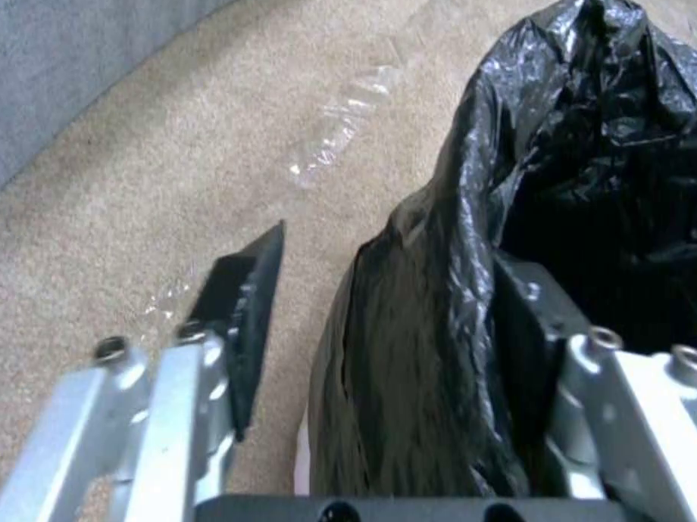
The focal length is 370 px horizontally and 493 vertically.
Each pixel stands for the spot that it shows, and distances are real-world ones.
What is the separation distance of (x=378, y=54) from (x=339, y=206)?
22.0cm

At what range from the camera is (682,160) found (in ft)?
0.549

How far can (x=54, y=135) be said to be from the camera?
329 mm

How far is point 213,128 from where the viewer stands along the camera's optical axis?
15.87 inches

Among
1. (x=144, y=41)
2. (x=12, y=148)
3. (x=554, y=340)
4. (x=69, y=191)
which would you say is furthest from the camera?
(x=144, y=41)

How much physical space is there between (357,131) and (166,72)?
22.9cm

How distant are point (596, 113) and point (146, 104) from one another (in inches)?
15.53

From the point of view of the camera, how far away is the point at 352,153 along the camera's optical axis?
1.523ft

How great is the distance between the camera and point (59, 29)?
275mm

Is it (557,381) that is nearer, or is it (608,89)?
(557,381)

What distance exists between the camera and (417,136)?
514 millimetres

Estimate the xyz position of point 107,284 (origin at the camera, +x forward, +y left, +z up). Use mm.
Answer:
(314, 208, -15)

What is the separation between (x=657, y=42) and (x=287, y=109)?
14.32 inches

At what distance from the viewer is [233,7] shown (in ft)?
1.542

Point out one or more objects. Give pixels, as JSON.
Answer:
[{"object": "black liner", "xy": [434, 348]}]

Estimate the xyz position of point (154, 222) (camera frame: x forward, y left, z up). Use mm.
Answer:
(346, 183, 28)

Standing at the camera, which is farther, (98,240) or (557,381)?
(98,240)

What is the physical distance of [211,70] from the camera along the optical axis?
16.82 inches
